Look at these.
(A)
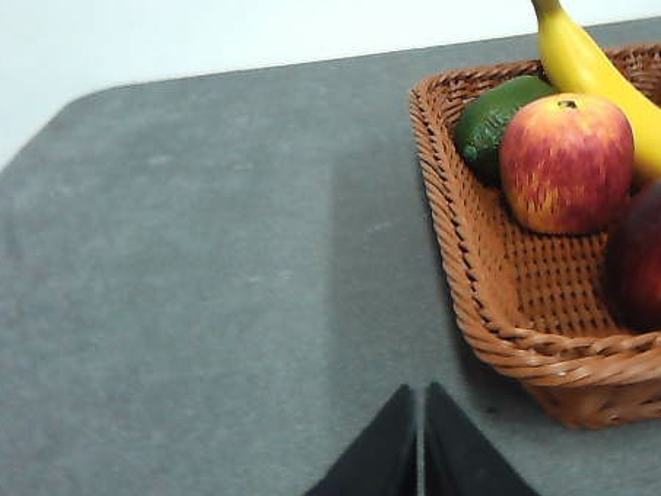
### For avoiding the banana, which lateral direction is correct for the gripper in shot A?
left

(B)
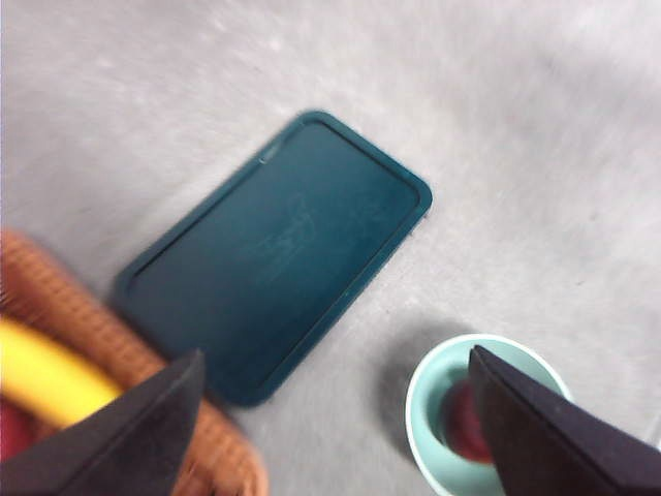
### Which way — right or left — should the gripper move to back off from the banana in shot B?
right

